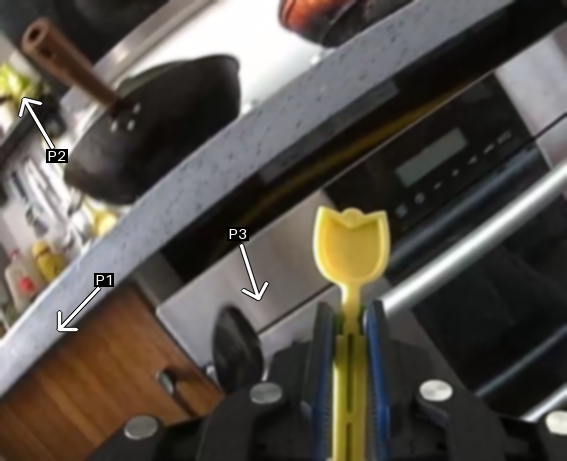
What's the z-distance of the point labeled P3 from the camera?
I'd say 0.361 meters.
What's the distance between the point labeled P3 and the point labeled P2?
Roughly 0.871 meters in a straight line.
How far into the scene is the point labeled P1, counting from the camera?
It's roughly 0.360 meters from the lens.
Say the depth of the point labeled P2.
0.815 meters, roughly.
